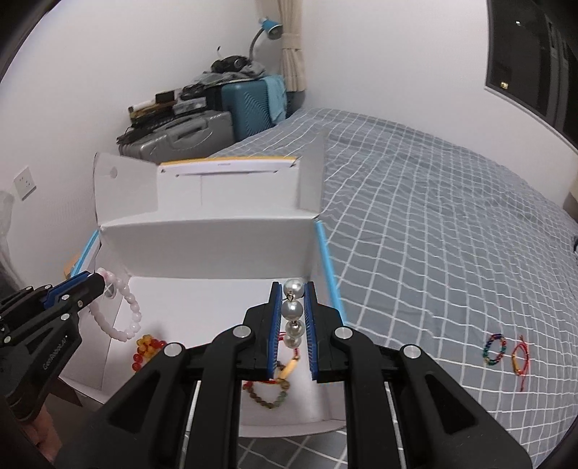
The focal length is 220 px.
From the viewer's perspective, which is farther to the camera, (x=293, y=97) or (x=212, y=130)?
(x=293, y=97)

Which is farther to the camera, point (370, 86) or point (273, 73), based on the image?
point (273, 73)

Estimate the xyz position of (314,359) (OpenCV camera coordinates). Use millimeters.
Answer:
(7, 44, 70)

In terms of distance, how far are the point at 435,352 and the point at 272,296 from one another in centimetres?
29.8

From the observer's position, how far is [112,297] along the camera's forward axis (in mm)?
261

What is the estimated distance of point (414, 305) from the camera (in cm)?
30.9

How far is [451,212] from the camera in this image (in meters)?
0.541

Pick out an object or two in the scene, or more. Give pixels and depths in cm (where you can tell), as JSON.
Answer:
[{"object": "pearl earring", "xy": [292, 314], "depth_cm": 11.6}, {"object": "green-brown bead bracelet", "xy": [270, 395]}, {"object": "grey checked cover", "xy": [432, 217], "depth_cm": 51.5}, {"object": "multicoloured bead bracelet", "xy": [495, 350]}, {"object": "red cord bracelet", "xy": [520, 360]}]

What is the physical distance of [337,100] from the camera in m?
1.035

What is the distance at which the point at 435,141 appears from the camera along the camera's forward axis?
0.844 m

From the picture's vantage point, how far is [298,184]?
49.2 centimetres

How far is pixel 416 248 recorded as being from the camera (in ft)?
1.349

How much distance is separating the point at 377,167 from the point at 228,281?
615mm

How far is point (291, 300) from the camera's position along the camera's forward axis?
0.385 ft

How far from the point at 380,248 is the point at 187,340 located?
0.367 m

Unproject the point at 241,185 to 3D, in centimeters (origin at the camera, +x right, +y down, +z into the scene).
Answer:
(-11.9, -11.0, 48.0)

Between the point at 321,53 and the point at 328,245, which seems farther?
the point at 321,53

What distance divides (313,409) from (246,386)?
0.086m
